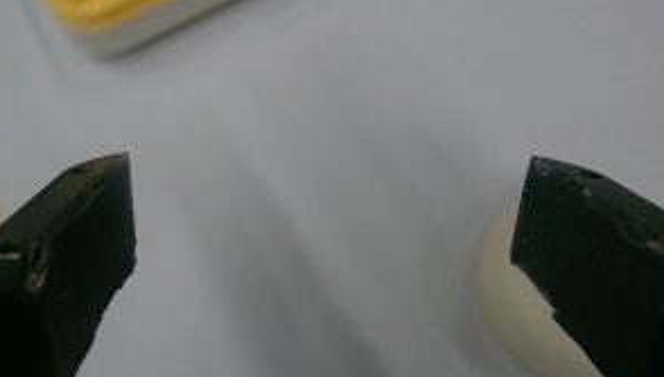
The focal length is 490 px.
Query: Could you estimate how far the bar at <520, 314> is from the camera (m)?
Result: Around 0.194 m.
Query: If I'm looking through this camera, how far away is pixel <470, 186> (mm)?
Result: Around 214 mm.
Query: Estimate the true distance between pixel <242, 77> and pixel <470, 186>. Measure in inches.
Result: Around 4.4 in.
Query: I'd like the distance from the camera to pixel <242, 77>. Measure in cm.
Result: Around 22.5 cm.
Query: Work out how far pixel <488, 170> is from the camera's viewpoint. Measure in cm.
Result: Around 21.7 cm.
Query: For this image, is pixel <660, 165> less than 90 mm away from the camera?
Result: No.
